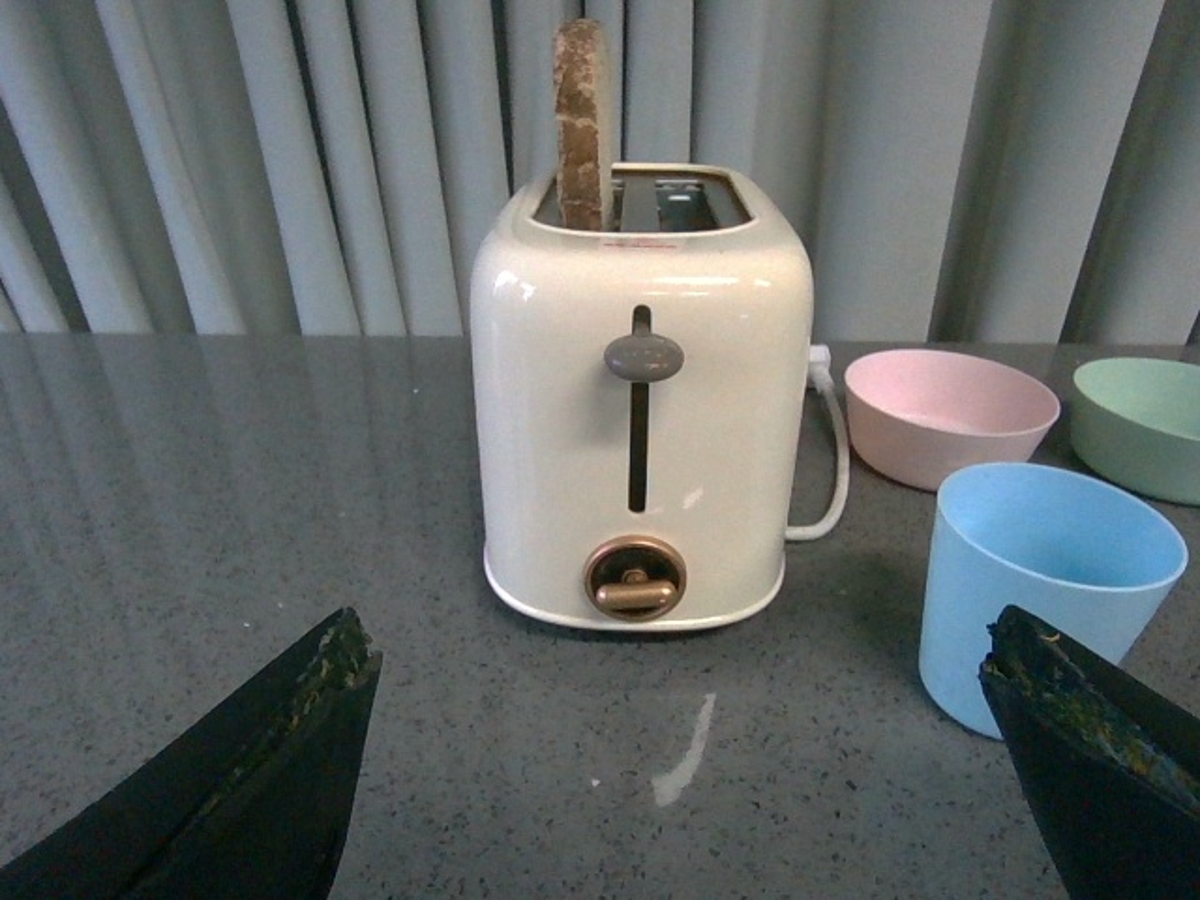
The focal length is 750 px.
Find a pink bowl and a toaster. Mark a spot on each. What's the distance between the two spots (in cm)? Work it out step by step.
Pink bowl: at (981, 402), depth ≈ 46.3 cm
Toaster: at (640, 347), depth ≈ 22.5 cm
Difference in the image plane ≈ 22.5 cm
Depth difference = 46.3 - 22.5 = 23.8 cm
Total distance = √(difference in the image plane² + depth difference²) = √(22.5² + 23.8²) = 32.8 cm
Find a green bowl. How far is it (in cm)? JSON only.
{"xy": [1144, 394], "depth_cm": 47.0}
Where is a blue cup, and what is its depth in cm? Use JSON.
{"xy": [1039, 539], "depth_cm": 28.8}
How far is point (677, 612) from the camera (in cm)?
29.6
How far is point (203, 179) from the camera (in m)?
0.57
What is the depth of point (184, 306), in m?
0.63
